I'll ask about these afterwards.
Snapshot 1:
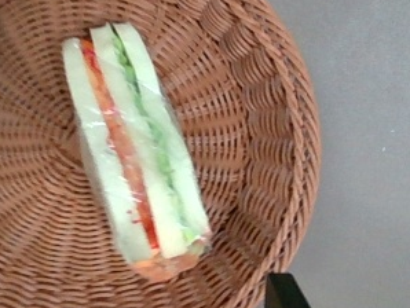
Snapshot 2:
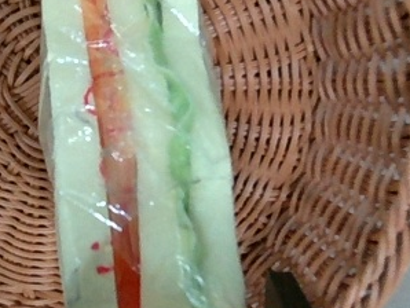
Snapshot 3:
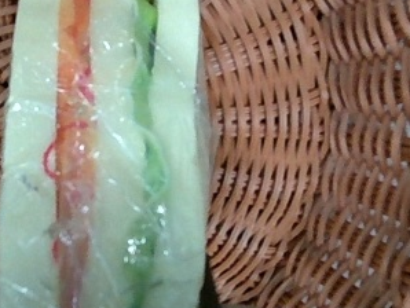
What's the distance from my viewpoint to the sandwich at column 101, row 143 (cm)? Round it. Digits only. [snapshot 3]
12

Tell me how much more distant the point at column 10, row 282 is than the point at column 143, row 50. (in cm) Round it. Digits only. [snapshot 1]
7

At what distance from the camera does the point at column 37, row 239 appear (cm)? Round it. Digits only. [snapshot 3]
12

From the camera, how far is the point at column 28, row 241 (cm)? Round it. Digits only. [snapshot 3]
12

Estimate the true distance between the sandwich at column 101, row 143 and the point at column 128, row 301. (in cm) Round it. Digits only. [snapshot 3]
4

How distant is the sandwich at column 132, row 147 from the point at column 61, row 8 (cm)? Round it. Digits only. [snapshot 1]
12

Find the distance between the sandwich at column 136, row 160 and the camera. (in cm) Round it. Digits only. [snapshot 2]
14

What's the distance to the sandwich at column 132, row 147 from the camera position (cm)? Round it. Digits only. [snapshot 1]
28

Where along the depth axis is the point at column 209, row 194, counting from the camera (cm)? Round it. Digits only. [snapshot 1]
37

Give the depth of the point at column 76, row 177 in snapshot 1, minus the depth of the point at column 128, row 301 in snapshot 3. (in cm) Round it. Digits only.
25

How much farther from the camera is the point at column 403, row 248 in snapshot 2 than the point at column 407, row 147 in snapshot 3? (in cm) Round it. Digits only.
3

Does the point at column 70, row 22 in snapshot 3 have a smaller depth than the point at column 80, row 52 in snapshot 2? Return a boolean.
True

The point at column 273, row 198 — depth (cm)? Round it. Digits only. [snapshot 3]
21

